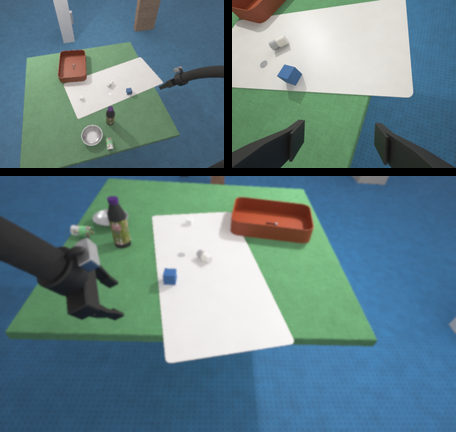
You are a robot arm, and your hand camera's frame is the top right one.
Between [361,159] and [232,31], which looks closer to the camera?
[232,31]

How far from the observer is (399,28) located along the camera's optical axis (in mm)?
314

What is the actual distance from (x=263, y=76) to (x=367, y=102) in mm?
297

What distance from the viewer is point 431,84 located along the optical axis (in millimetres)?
860

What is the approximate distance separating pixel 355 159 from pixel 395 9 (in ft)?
2.608

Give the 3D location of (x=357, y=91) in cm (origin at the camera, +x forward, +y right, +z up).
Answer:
(26.6, 2.9, -1.5)

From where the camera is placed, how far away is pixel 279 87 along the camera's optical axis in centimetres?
32.0

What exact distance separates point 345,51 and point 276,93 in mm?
204

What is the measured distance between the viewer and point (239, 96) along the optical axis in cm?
34.2

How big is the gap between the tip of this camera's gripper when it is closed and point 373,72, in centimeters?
17.9

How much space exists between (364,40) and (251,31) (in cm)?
43.5

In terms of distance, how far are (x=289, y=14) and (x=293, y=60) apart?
229mm

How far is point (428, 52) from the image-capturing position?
0.971m

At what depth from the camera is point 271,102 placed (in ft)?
1.011

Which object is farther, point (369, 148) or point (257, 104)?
point (369, 148)

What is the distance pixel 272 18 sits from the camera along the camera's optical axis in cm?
48.1

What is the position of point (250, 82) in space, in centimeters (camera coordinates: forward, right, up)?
(35.2, -26.0, 0.3)

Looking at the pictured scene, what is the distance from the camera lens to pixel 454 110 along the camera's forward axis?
76.1cm

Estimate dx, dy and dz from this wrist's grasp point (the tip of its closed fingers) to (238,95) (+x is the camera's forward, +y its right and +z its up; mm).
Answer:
(214, -283, 18)

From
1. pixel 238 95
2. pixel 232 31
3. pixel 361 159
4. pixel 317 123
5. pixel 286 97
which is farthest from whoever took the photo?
pixel 361 159

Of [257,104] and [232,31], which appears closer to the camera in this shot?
[257,104]

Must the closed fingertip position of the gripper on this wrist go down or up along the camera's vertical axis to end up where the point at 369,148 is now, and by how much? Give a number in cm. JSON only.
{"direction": "down", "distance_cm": 34.9}

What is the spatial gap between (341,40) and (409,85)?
0.207 meters

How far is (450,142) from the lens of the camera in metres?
0.700

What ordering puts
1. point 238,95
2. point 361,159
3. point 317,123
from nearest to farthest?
point 317,123 < point 238,95 < point 361,159

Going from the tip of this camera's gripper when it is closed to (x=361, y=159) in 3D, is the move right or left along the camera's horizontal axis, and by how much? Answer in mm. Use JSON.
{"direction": "right", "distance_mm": 109}

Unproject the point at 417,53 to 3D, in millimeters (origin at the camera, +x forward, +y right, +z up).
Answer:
(988, 581, 243)
